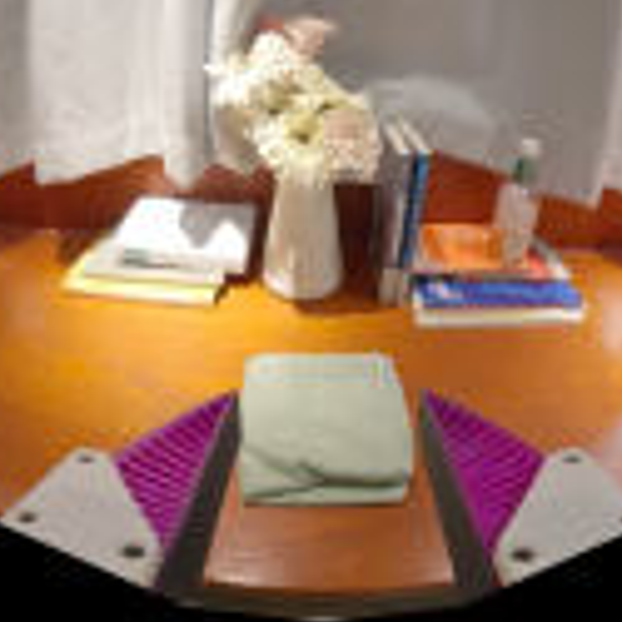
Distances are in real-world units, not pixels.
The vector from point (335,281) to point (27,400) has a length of 0.492 m.
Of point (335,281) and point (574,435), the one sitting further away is point (335,281).
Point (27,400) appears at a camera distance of 0.475 m.
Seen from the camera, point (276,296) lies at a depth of 0.675 m.
